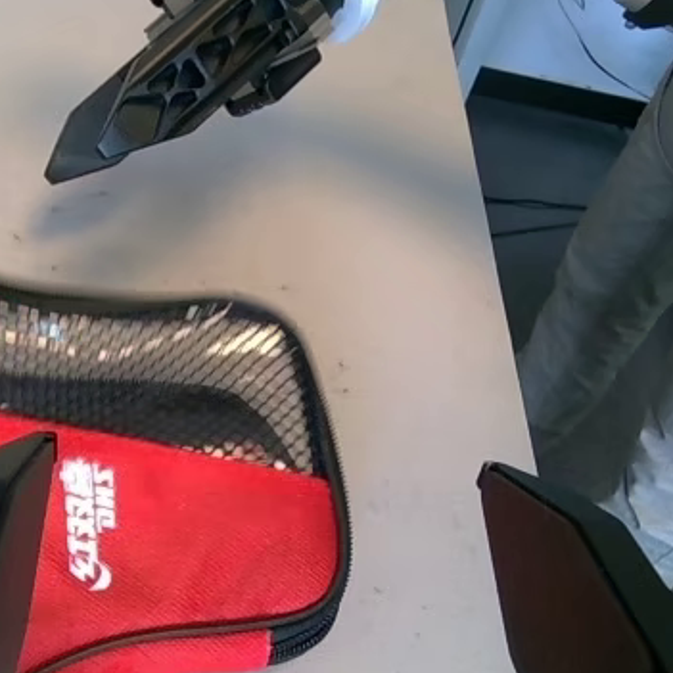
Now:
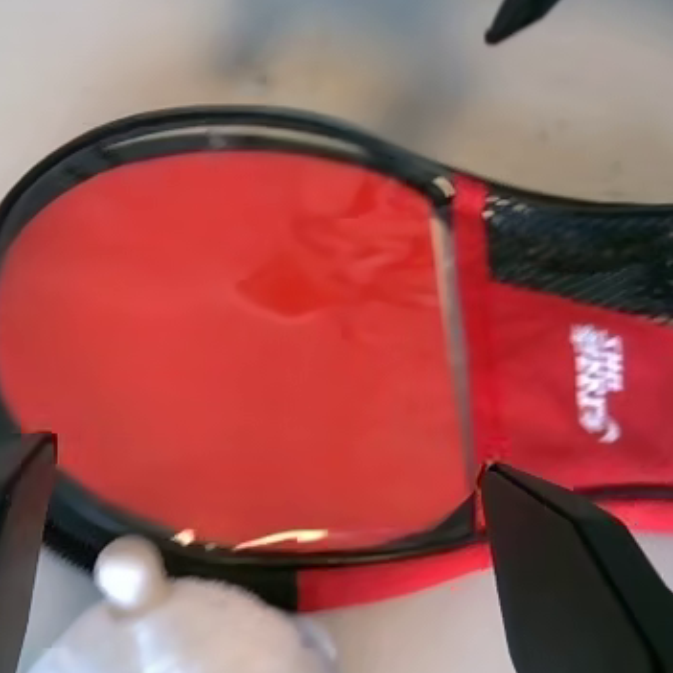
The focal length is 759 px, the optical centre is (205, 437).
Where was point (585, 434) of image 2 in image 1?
[76, 584]
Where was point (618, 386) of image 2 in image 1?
[111, 523]
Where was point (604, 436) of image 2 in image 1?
[96, 583]
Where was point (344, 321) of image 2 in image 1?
out of view
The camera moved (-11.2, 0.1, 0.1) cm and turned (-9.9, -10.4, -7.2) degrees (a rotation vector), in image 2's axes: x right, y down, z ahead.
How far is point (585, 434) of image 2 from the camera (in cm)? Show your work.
Match in image 1: (76, 584)
Lens distortion: small
With the camera's turn undone = (76, 584) rotated by (9.9, 10.4, 7.2) degrees = (207, 442)
Parallax in x = 207 - 585 = -378 px
Pixels from centre = 207 - 205 = 2 px
Depth = (focal length * move right - pixels from centre * move ahead) / parallax = (759 * (-11.2) - 2 * 0.1) / (-378) = (-8500.8 - 0.2) / (-378) = -8501 / (-378) = 22.5 cm
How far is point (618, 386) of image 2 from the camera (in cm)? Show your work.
Match in image 1: (111, 523)
Lens distortion: small
With the camera's turn undone = (111, 523) rotated by (9.9, 10.4, 7.2) degrees = (248, 388)
Parallax in x = 248 - 618 = -370 px
Pixels from centre = 248 - 205 = 43 px
Depth = (focal length * move right - pixels from centre * move ahead) / parallax = (759 * (-11.2) - 43 * 0.1) / (-370) = (-8500.8 - 4.3) / (-370) = -8505.1 / (-370) = 23.0 cm
